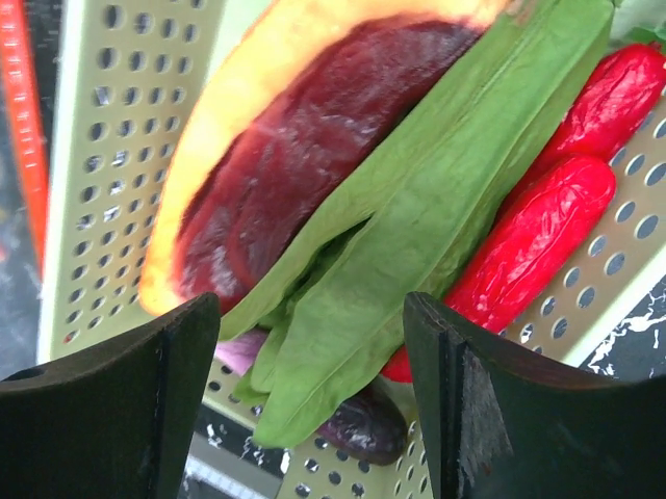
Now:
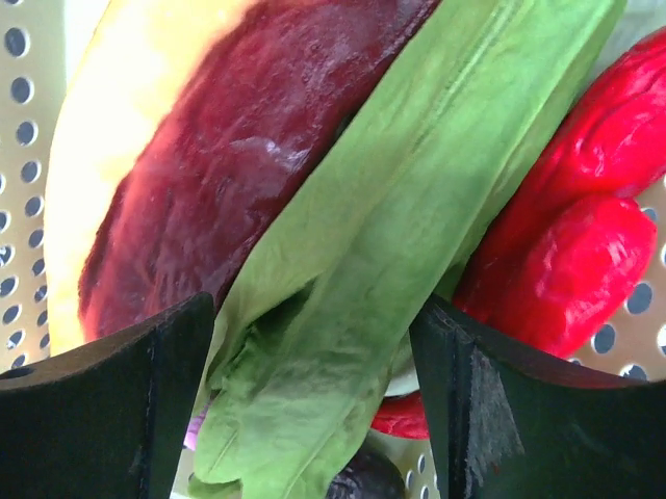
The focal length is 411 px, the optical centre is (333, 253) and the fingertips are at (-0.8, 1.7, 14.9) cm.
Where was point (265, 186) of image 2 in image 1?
[341, 151]
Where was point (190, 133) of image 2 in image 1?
[295, 107]
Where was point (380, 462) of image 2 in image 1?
[390, 405]
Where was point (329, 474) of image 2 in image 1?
[341, 396]
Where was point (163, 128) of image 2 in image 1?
[277, 100]
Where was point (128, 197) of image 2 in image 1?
[238, 148]
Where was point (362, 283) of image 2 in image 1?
[408, 218]
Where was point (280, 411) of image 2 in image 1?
[326, 316]
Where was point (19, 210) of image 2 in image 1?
[157, 150]
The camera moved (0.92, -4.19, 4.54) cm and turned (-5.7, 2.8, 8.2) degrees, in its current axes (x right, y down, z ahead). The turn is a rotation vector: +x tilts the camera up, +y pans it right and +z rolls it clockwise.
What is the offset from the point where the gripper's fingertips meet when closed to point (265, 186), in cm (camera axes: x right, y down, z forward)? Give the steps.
Match in image 1: (341, 151)
Lens distortion: small
With the camera's turn undone = (341, 151) rotated by (5.7, -2.8, -8.2) degrees = (303, 108)
Shift in y = 108 - 186 = -78 px
Pixels from centre = 108 - 253 = -145 px
Depth = (focal length × move down - pixels from centre × move ahead) / shift = (411 × (-4.19) - (-145) × 4.54) / (-78) = (-1722.09 - (-658.3)) / (-78) = -1063.79 / (-78) = 13.6 cm
Right of the camera = (x - centre x) × depth / focal length = (265 - 333) × 13.6 / 411 = -2.3 cm
Down from the camera = (y - centre y) × depth / focal length = (186 - 253) × 13.6 / 411 = -2.2 cm
From the fingertips = (right, down, depth) - fingertips = (-2.3, -2.2, 13.6) - (-0.8, 1.7, 14.9) = (-1.5, -3.9, -1.3) cm
Would the fingertips close on that exact spot? no
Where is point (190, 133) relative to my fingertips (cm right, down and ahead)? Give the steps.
Match in image 1: (295, 107)
Lens distortion: small
With the camera's turn undone = (295, 107) rotated by (5.7, -2.8, -8.2) degrees = (248, 67)
Shift in y = 67 - 133 = -66 px
Pixels from centre = 67 - 253 = -186 px
Depth = (focal length × move down - pixels from centre × move ahead) / shift = (411 × (-4.19) - (-186) × 4.54) / (-66) = (-1722.09 - (-844.44)) / (-66) = -877.65 / (-66) = 13.3 cm
Right of the camera = (x - centre x) × depth / focal length = (190 - 333) × 13.3 / 411 = -4.6 cm
Down from the camera = (y - centre y) × depth / focal length = (133 - 253) × 13.3 / 411 = -3.9 cm
From the fingertips = (right, down, depth) - fingertips = (-4.6, -3.9, 13.3) - (-0.8, 1.7, 14.9) = (-3.8, -5.6, -1.6) cm
Would the fingertips close on that exact spot? no
